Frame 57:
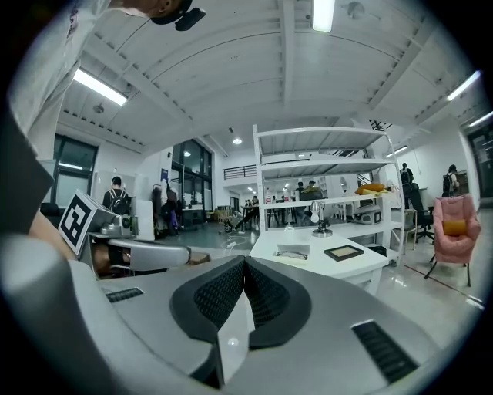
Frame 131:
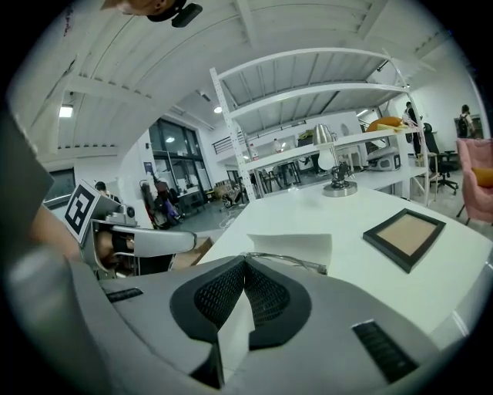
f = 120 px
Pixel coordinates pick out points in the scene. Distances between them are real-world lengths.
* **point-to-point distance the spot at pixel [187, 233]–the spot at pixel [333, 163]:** 0.4 metres
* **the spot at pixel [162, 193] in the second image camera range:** 2.8 metres
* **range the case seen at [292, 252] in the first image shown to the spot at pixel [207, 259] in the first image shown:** 1.8 metres
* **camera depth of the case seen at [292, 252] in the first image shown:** 0.5 metres
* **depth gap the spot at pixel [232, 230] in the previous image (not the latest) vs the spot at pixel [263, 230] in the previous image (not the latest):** 2.1 metres
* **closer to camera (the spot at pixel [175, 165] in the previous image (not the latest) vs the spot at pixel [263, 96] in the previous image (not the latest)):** the spot at pixel [263, 96] in the previous image (not the latest)
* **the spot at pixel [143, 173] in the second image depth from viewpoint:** 2.7 metres
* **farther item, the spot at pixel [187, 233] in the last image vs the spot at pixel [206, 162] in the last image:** the spot at pixel [206, 162] in the last image
